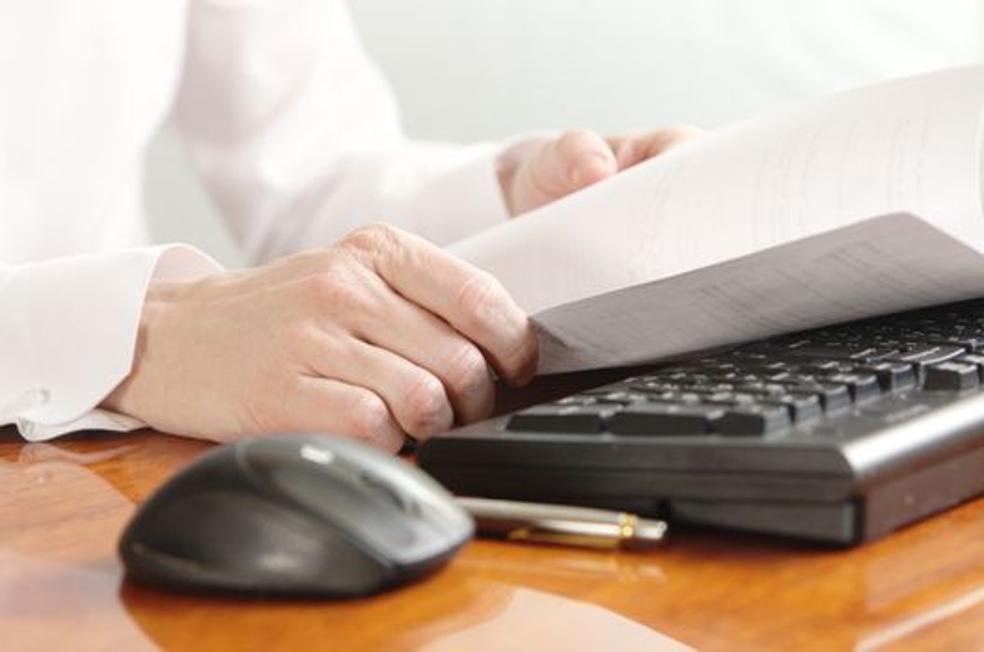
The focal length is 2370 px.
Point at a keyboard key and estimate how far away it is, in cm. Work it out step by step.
Pixel: (664, 420)
Endpoints: (608, 421), (724, 412)
Size in pixels = sqrt((724 - 608)^2 + (421 - 412)^2) = 116 px
Real size: about 3.6 cm
Distance from the camera = focal length * real size / size in pixels = 2370 * 3.6 / 116 = 73.6 cm
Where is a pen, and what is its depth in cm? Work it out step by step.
Pixel: (561, 524)
Endpoints: (455, 500), (664, 533)
Size in pixels = sqrt((664 - 455)^2 + (533 - 500)^2) = 212 px
Real size: about 6.4 cm
Distance from the camera = focal length * real size / size in pixels = 2370 * 6.4 / 212 = 71.5 cm
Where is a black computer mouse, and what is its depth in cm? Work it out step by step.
Pixel: (295, 520)
Endpoints: (123, 531), (470, 516)
Size in pixels = sqrt((470 - 123)^2 + (531 - 516)^2) = 347 px
Real size: about 9.8 cm
Distance from the camera = focal length * real size / size in pixels = 2370 * 9.8 / 347 = 66.9 cm
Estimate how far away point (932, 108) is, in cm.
90.4
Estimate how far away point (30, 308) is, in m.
1.006
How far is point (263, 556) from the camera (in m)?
0.670
